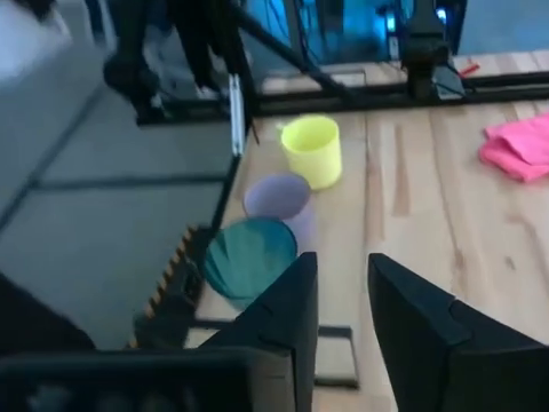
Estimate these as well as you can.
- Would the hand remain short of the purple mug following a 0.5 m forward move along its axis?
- no
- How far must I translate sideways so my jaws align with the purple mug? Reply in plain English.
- 0.062 m left, more or less.
